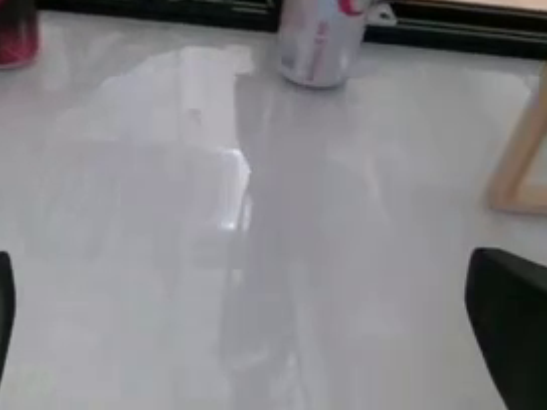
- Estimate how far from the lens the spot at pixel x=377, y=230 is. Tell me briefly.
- Looking through the camera, the spot at pixel x=377, y=230 is about 17.1 inches away.
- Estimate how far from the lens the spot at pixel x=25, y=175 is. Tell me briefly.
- Looking through the camera, the spot at pixel x=25, y=175 is about 16.2 inches away.
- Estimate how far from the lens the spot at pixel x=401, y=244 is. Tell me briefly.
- Looking through the camera, the spot at pixel x=401, y=244 is about 16.8 inches away.
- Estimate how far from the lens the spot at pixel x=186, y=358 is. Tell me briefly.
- Looking through the camera, the spot at pixel x=186, y=358 is about 13.2 inches away.
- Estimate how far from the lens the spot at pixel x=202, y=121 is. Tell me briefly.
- Looking through the camera, the spot at pixel x=202, y=121 is about 19.2 inches away.
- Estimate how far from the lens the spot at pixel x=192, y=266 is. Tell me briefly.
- Looking through the camera, the spot at pixel x=192, y=266 is about 15.1 inches away.
